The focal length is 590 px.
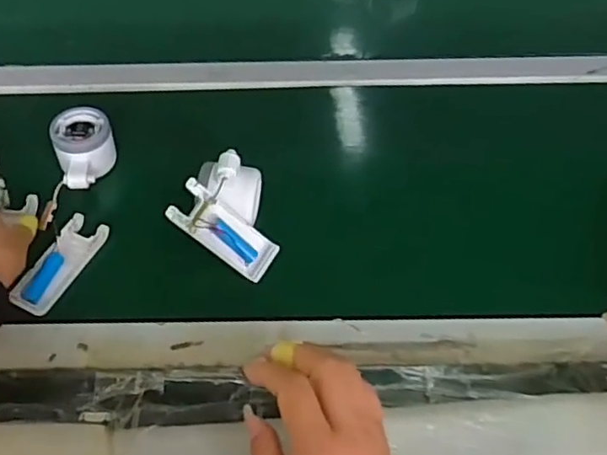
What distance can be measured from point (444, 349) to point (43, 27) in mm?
746

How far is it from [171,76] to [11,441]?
431mm

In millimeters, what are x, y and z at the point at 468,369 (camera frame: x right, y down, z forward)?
(126, 111, 492)

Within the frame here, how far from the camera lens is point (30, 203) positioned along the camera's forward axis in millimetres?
550

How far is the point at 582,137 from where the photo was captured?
73.4 cm

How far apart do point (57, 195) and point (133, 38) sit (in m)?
0.398

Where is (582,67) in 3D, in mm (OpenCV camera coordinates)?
(318, -187, 735)

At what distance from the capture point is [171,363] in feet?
1.563

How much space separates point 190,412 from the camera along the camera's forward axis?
1.495ft

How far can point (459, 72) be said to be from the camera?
73.9 cm

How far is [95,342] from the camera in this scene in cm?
47.6

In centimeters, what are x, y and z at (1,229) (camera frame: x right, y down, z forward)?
(-26.3, 0.2, 48.3)

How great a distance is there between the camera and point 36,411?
44.2 cm

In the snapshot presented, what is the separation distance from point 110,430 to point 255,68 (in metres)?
0.424

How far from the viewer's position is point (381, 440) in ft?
1.198

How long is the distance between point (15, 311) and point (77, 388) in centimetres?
8.8

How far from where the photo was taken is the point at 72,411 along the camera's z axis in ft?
1.464
